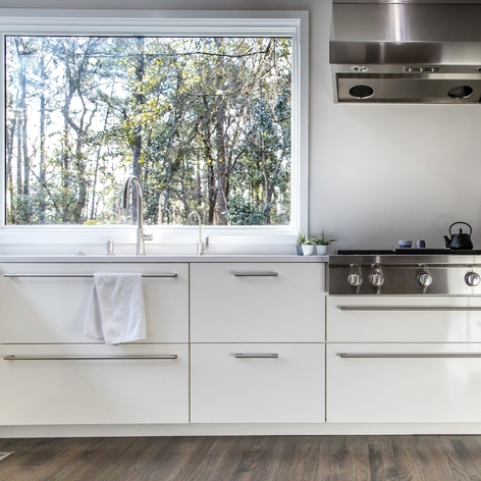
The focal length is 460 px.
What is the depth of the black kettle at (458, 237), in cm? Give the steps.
Endpoints: (443, 236), (471, 236)
True size ≈ 14.2 cm
Apparent size = 471 - 443 = 28 px
Depth = focal length × true size / apparent size = 460 × 14.2 / 28 = 233.3 cm
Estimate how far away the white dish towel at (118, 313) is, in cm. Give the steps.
Endpoints: (114, 273), (114, 344)
True size ≈ 32.3 cm
Apparent size = 344 - 273 = 71 px
Depth = focal length × true size / apparent size = 460 × 32.3 / 71 = 209.3 cm
